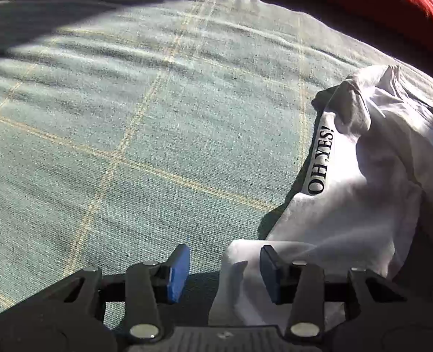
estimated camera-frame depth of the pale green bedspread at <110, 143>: 22 cm.
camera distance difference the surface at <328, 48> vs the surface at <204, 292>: 15 cm.
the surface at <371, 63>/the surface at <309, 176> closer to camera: The surface at <309, 176>.
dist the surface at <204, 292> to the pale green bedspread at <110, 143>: 14 cm.
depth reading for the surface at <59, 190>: 20 cm.
